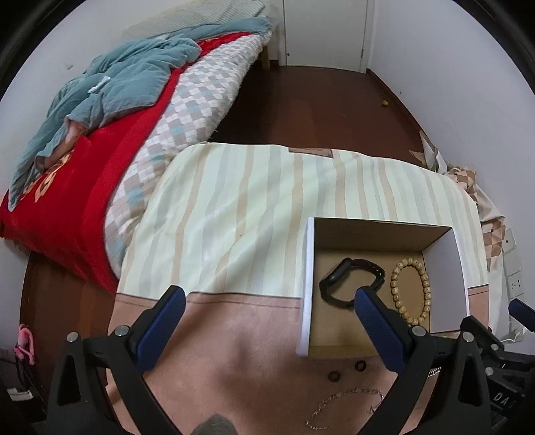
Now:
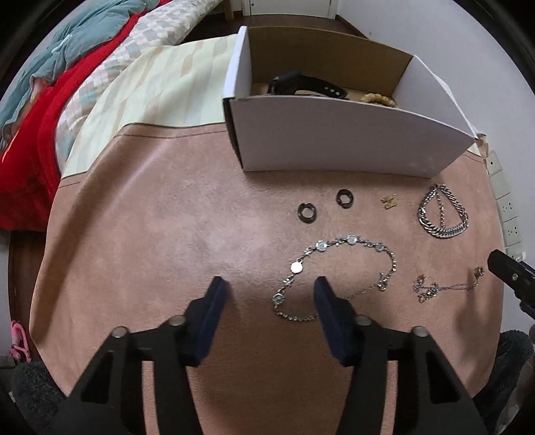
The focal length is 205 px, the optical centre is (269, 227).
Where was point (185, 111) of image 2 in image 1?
[249, 276]
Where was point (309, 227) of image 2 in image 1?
[334, 384]
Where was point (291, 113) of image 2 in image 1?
[338, 355]
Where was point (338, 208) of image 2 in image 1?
[354, 372]
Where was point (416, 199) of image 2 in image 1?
hidden
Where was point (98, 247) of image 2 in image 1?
[178, 374]
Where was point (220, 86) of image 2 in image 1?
[279, 251]
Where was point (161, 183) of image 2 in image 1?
[233, 345]
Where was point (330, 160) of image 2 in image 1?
[357, 347]
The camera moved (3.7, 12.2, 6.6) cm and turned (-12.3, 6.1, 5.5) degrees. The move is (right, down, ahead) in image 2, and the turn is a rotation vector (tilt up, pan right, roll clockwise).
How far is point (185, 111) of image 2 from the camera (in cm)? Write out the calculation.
Match in image 1: (249, 276)
Lens distortion: too large to triangulate
Depth: about 16.0 cm
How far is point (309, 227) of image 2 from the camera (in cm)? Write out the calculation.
Match in image 1: (334, 384)
Lens distortion: too large to triangulate
Depth: about 13.6 cm
